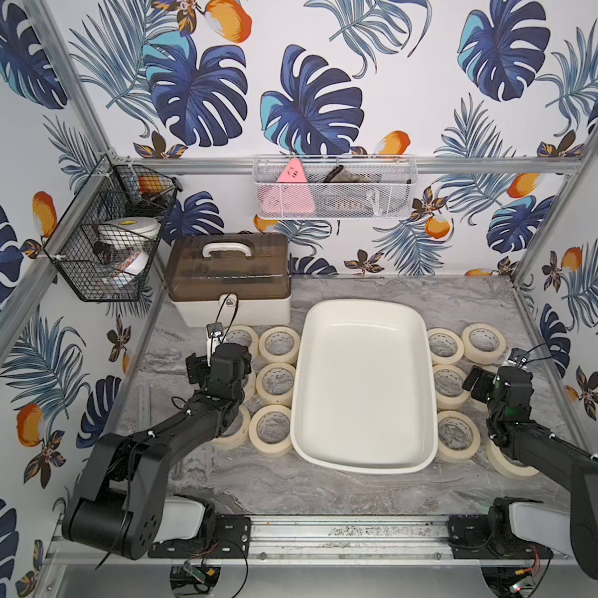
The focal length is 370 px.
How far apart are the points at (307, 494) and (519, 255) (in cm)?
96.4
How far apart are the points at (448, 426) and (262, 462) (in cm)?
45.6
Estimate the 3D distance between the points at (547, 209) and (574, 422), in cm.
59.0
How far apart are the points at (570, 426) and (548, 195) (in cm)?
62.4
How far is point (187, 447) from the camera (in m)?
0.556
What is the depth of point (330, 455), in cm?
86.2
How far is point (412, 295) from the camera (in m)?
1.190
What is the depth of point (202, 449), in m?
0.878
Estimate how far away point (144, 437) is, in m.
0.495
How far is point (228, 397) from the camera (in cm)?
71.0
